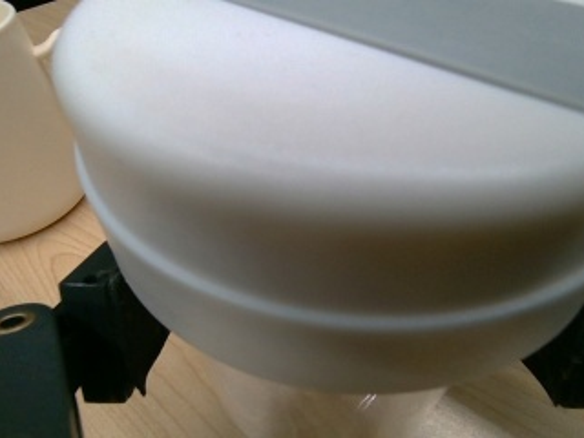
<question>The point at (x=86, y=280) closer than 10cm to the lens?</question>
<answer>Yep</answer>
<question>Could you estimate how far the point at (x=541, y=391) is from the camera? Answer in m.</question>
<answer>0.14m</answer>
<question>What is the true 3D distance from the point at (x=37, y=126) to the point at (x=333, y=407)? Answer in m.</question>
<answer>0.18m</answer>
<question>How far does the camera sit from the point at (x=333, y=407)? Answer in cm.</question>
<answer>12cm</answer>
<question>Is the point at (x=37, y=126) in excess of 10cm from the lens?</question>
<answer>Yep</answer>
